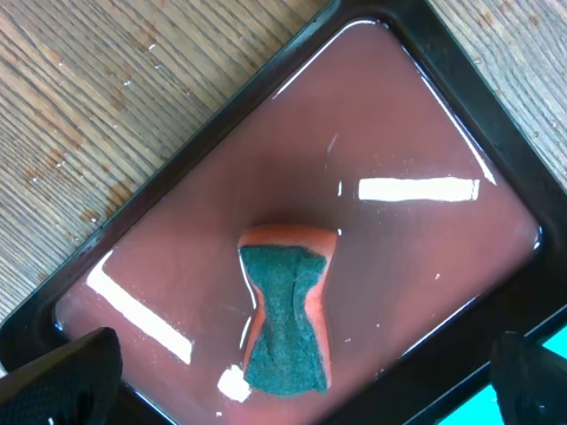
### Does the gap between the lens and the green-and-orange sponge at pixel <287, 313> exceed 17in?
No

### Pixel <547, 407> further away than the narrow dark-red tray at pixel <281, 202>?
No

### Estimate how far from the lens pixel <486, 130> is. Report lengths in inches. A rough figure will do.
Around 7in

